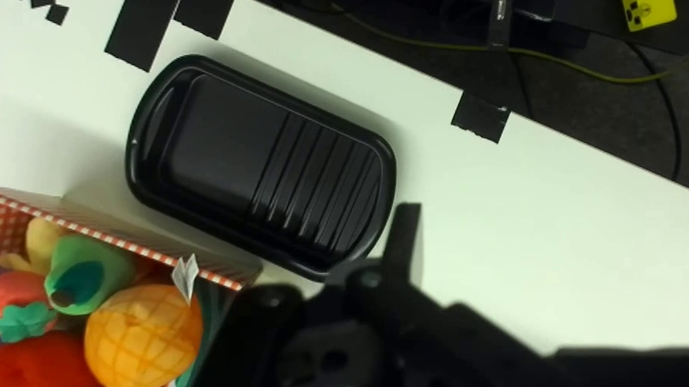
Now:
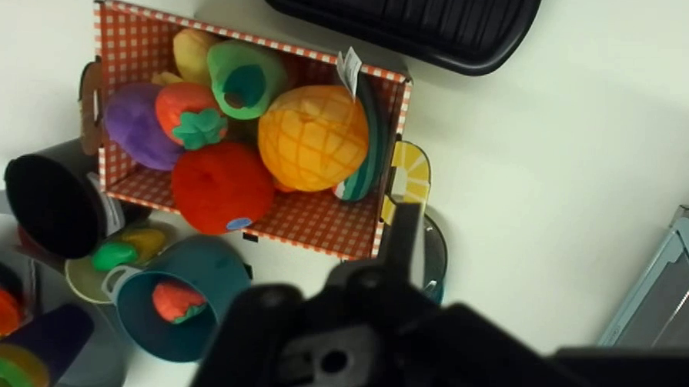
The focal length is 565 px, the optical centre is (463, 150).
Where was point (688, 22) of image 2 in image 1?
[519, 251]
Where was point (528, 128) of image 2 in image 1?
hidden
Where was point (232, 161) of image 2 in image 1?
[50, 358]
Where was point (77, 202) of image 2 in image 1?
out of view
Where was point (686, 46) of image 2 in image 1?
[517, 272]
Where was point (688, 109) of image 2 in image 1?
[520, 330]
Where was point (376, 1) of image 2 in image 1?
[241, 203]
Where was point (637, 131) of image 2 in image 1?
hidden
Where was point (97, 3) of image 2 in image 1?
out of view
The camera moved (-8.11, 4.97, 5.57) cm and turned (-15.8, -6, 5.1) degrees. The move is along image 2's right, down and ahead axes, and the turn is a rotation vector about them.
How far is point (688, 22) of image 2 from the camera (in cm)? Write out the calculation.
Match in image 1: (519, 251)
Lens distortion: small
Corrected for the turn = (519, 251) rotated by (15.8, 6, -5.1) degrees = (581, 86)
Shift in x = 581 - 688 = -107 px
Pixels from centre = 581 - 463 = 118 px
Depth = (focal length × move right - pixels from centre × move ahead) / shift = (565 × (-8.11) - 118 × 5.57) / (-107) = (-4582.15 - 657.26) / (-107) = -5239.41 / (-107) = 49.0 cm
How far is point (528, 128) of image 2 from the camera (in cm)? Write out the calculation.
Match in image 1: hidden, so can't triangulate
Estimated depth ≈ 54.2 cm
